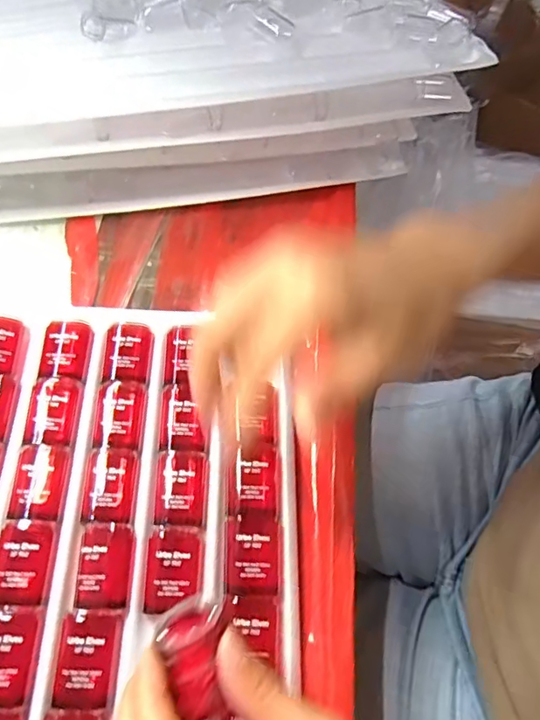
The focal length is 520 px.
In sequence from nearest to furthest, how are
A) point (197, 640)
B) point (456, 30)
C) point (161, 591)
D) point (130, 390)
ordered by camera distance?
point (197, 640), point (161, 591), point (130, 390), point (456, 30)

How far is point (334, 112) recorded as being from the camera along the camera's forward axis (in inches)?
14.03

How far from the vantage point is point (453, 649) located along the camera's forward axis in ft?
1.25

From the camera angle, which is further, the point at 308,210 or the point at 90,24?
the point at 308,210

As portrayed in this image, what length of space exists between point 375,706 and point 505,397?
23.7 cm

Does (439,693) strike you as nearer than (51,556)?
No

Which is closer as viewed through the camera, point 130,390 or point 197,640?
point 197,640

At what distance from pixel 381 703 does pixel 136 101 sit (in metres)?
0.42

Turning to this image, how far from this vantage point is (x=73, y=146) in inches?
12.67

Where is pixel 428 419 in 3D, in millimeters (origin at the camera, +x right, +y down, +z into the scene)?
(121, 44, 415)

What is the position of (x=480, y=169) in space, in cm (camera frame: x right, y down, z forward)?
(35.8, -32.7, 89.0)

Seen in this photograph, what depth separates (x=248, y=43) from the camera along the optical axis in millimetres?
343

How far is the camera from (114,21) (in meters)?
0.34

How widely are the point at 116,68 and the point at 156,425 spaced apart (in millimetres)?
236

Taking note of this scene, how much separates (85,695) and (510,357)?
72.2cm

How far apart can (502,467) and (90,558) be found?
293 mm

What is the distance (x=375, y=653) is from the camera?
0.38 m

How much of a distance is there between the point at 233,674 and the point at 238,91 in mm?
312

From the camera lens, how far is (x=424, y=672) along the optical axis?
0.38 metres

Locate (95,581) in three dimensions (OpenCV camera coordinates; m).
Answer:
(-0.093, 0.117, 0.283)

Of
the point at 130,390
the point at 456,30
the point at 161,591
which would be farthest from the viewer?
the point at 456,30

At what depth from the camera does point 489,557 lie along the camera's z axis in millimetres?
341

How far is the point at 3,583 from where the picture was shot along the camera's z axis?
27.7 cm
